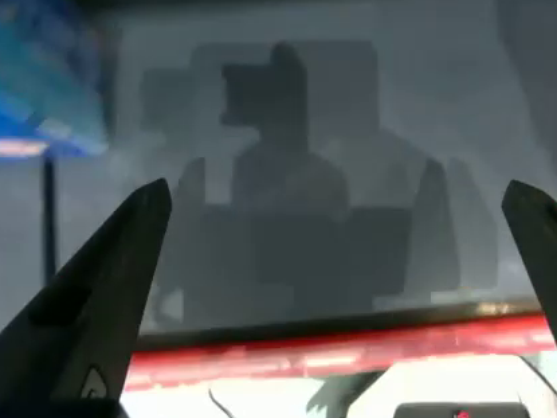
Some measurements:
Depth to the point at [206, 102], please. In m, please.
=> Around 0.190 m.
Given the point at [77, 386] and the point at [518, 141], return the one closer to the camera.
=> The point at [77, 386].
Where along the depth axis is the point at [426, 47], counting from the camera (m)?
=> Around 0.188 m.
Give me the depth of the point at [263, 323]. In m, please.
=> Around 0.174 m.
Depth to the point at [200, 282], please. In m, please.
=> Around 0.178 m.
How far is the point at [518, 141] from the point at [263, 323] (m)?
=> Around 0.130 m.
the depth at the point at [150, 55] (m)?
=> Around 0.194 m.
